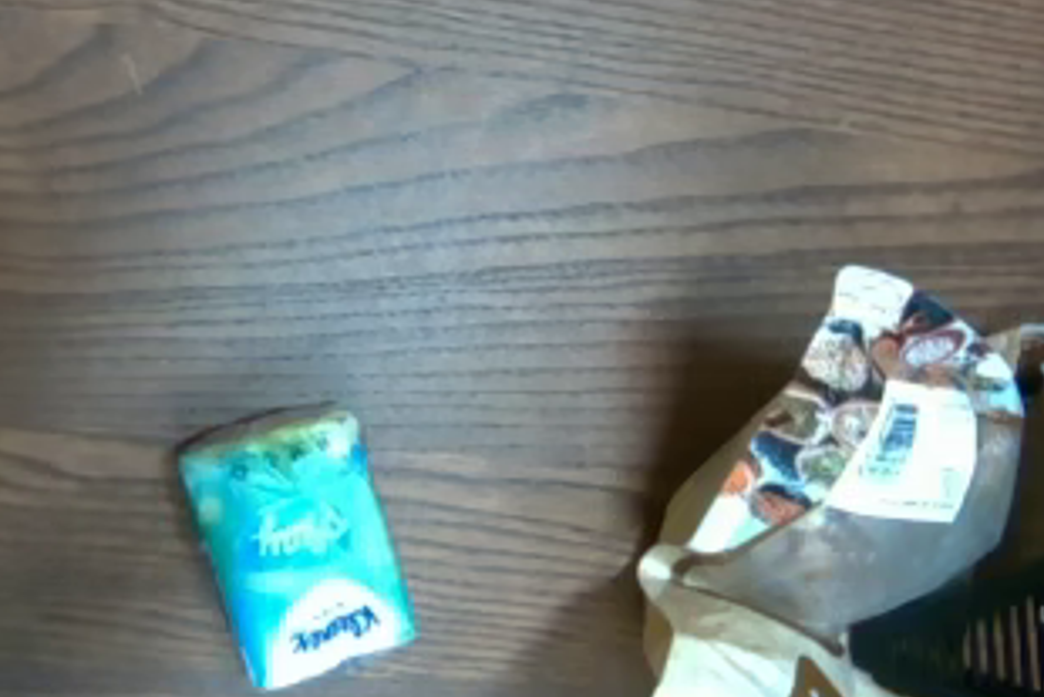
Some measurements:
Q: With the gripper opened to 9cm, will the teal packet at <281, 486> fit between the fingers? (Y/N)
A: Y
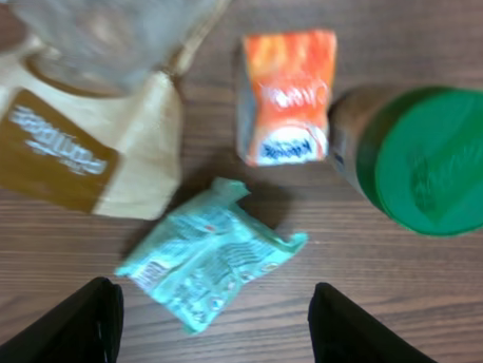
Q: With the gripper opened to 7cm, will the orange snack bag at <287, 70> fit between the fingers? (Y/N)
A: Y
